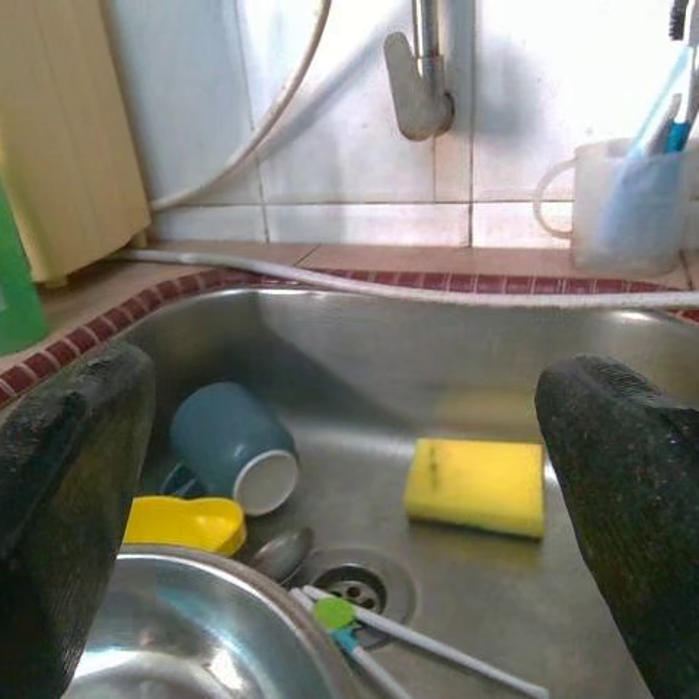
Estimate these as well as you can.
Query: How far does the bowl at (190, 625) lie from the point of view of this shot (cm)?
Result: 16.8
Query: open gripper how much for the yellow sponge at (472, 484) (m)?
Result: 0.066
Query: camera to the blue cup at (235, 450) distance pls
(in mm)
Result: 430
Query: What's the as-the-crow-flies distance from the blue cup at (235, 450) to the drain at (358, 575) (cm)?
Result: 12.3
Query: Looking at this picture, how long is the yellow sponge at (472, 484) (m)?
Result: 0.094
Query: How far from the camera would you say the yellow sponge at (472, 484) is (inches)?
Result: 16.6
